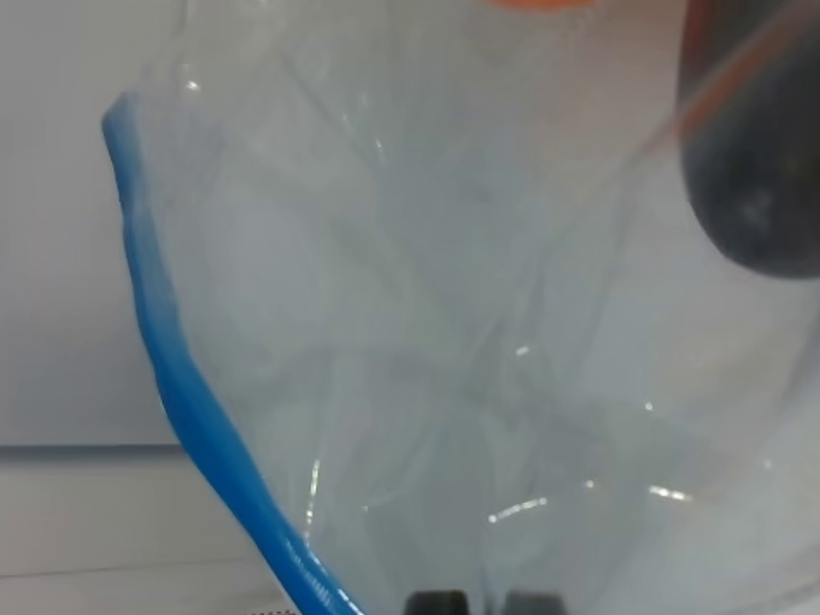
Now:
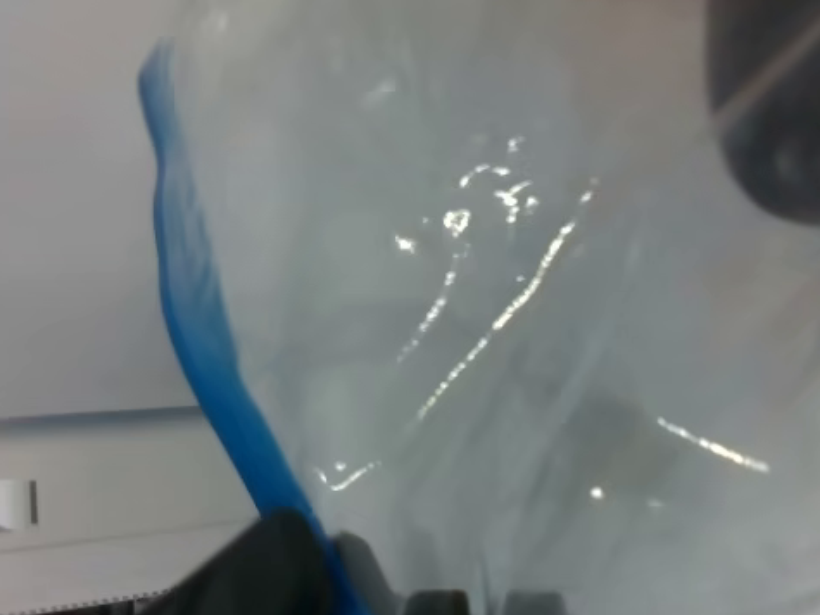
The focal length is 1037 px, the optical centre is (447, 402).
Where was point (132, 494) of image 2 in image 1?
[79, 531]
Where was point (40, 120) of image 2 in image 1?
[21, 154]
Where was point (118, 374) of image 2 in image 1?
[77, 408]
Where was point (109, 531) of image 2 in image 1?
[53, 566]
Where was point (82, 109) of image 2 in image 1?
[63, 147]
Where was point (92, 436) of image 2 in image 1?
[44, 469]
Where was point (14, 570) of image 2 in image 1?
out of view
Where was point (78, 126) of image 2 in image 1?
[58, 164]
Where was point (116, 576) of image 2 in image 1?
[56, 613]
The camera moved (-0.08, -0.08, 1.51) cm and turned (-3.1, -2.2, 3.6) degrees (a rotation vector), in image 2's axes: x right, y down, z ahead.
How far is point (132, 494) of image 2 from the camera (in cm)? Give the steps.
Same point in image 1: (79, 531)
Lens distortion: small
Without the rotation = (79, 531) rotated by (3.1, 2.2, -3.6) degrees = (132, 494)
Disparity in x = 132 - 132 = 0 px, too small to triangulate
Estimated depth ~ 142.6 cm
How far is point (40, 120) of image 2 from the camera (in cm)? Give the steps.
Same point in image 1: (21, 154)
Lens distortion: small
Without the rotation = (21, 154) rotated by (3.1, 2.2, -3.6) degrees = (45, 124)
Disparity in x = 45 - 40 = 5 px, too small to triangulate
Estimated depth ~ 81.1 cm
